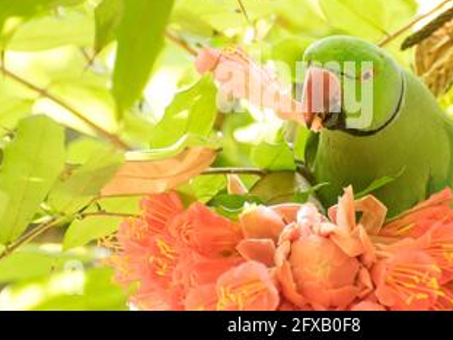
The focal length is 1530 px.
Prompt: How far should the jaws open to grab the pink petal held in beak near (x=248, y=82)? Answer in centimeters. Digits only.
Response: 2.0

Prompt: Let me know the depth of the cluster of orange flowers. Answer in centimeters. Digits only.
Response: 74.6

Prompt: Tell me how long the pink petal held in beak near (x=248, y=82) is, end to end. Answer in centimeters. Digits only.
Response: 6.6

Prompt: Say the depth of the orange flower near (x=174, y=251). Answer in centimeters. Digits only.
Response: 78.5

